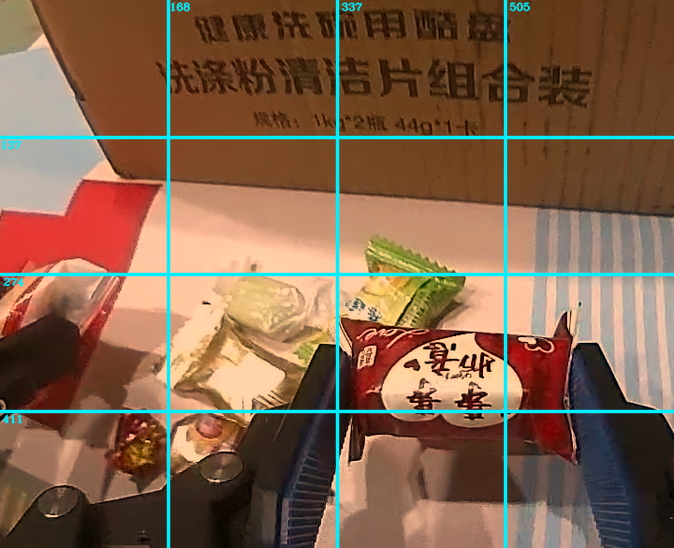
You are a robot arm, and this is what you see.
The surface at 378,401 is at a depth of 0.107 meters.
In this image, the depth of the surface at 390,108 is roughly 0.158 meters.
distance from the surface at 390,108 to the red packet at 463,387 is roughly 0.087 meters
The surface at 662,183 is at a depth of 0.150 meters.
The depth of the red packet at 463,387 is 0.103 meters.
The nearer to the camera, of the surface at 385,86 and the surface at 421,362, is the surface at 421,362.
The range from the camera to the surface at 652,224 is 0.162 meters.
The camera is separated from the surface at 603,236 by 0.165 meters.
